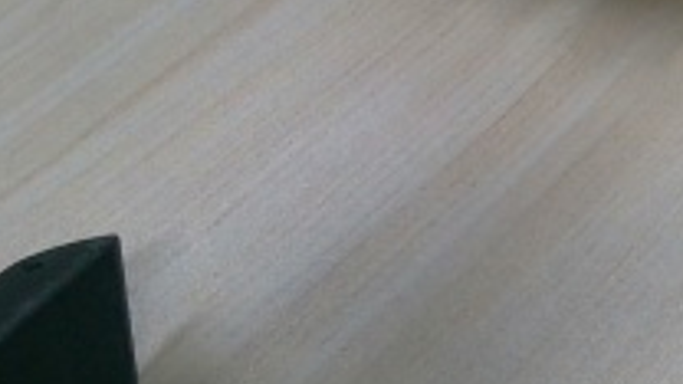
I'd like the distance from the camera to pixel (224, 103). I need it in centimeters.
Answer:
12.2 cm
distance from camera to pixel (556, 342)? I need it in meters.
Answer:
0.098 m
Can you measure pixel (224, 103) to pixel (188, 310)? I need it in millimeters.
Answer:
36 mm
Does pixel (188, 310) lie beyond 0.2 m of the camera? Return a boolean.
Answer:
false
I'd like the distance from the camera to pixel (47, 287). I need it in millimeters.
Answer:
72 mm
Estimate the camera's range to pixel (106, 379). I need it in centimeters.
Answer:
8.0 cm
